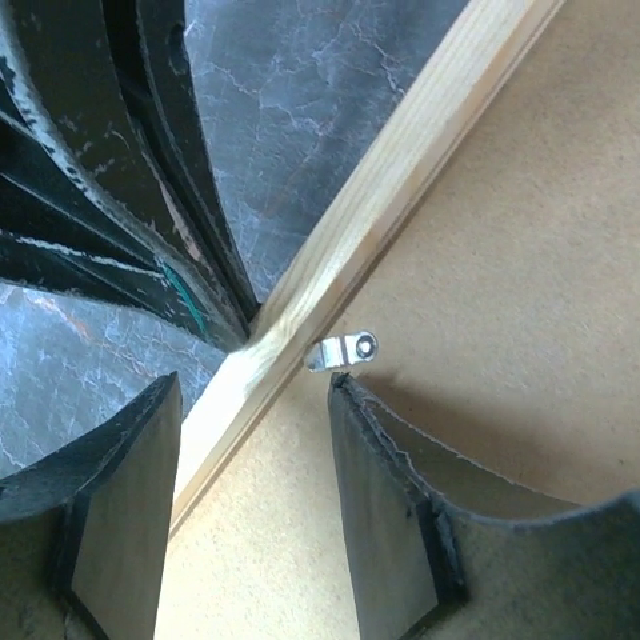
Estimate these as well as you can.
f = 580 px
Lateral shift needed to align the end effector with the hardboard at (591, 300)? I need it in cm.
7 cm to the right
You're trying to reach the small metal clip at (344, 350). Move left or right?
Right
